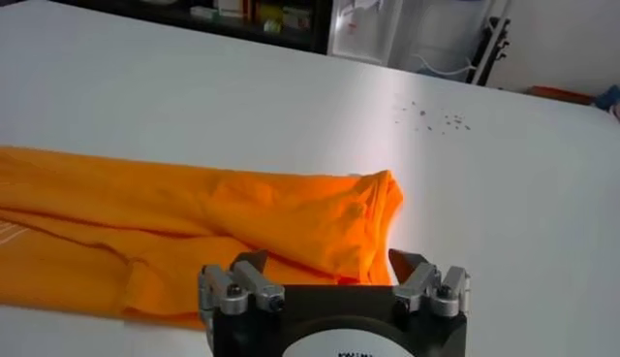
Seen from the camera, the spot at 99,278 lies at a depth of 25.6 centimetres.
Comparing how far the spot at 387,241 and the spot at 540,214 are from the camera, the farther is the spot at 540,214.
The spot at 556,209 appears at a camera distance of 36.9 centimetres.
The distance from the camera to the spot at 149,161 comes out to 36.1 centimetres.
The vector from the spot at 563,97 to the spot at 473,82 has a length of 62.7 centimetres.
Along the camera's viewing axis, the spot at 563,97 is 171.4 centimetres out.
